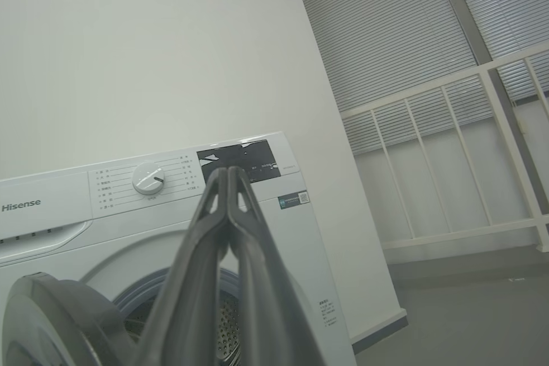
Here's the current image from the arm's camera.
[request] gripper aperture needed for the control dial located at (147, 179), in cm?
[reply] 6 cm.
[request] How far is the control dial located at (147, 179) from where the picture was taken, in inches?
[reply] 19 in.
